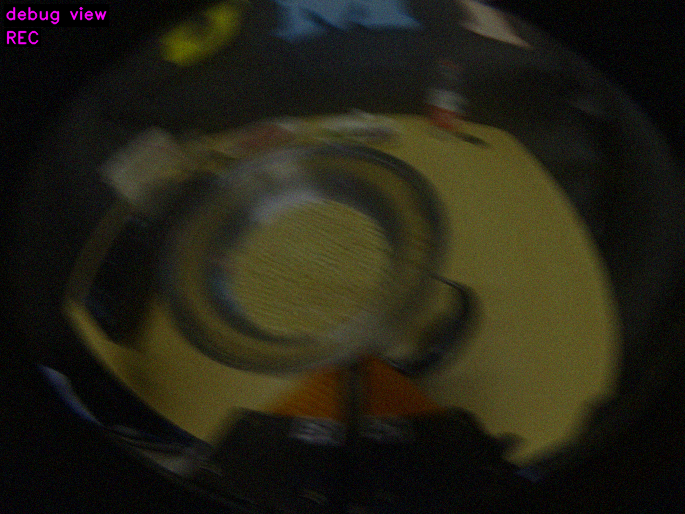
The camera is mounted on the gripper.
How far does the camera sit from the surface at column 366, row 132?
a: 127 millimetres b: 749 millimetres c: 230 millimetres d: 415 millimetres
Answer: d: 415 millimetres
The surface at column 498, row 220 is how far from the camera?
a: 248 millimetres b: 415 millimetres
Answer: a: 248 millimetres
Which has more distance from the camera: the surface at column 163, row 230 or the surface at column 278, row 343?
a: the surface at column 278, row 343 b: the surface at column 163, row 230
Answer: b: the surface at column 163, row 230
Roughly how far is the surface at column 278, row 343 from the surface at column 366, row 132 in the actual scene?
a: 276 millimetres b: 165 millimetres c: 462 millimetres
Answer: c: 462 millimetres
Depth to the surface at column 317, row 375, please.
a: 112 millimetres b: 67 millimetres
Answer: a: 112 millimetres
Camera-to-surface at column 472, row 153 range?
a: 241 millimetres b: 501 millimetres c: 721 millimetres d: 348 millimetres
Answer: d: 348 millimetres
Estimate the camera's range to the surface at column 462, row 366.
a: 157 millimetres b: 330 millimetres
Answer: a: 157 millimetres
